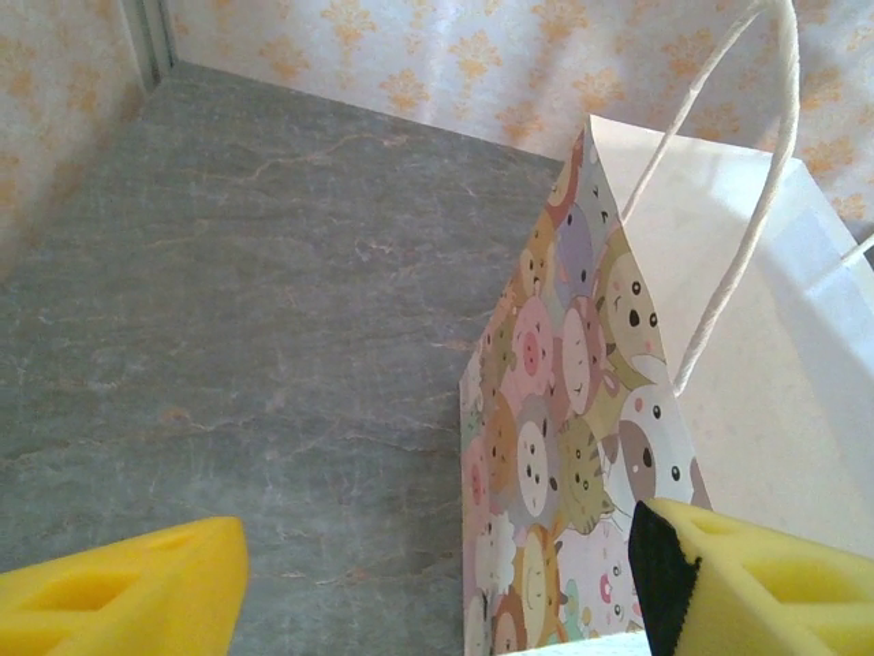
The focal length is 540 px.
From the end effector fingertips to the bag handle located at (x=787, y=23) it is 5.2 inches.
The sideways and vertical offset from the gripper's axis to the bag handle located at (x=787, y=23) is 3.1 inches to the right and 3.2 inches up.
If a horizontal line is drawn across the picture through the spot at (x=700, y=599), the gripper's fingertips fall above it.
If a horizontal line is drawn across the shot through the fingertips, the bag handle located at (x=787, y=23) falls above it.
